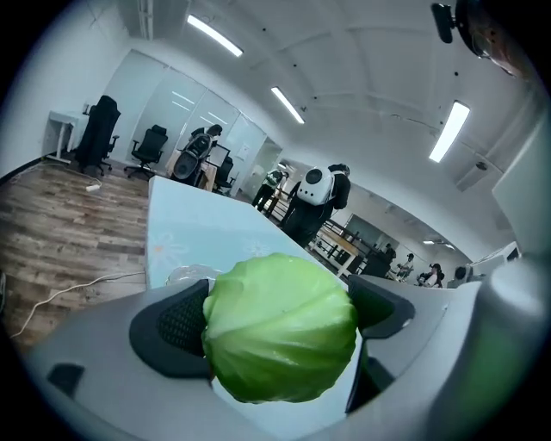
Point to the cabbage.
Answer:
[280,338]

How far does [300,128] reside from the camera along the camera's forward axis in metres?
4.238

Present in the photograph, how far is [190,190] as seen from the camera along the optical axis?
69.9cm

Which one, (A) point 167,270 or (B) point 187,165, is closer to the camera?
(A) point 167,270

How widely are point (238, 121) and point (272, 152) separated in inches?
74.12

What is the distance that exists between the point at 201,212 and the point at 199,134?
75.95 inches

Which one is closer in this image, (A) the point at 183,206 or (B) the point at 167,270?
(B) the point at 167,270

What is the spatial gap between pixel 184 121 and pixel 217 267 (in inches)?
138.89

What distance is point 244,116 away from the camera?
3.016 meters

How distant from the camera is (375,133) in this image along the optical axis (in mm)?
2649

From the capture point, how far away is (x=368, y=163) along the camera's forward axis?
287.2 centimetres

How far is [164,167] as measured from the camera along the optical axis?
2.365 metres

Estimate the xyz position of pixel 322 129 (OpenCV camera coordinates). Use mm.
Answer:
(1497, -2902, 3696)

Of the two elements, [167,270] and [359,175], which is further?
[359,175]

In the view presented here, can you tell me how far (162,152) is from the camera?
194.0 centimetres

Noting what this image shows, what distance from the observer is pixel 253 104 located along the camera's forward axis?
2.939 m

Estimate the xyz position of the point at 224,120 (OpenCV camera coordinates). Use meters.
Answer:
(-1.347, -2.495, 2.746)

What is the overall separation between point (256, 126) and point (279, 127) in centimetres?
89.1
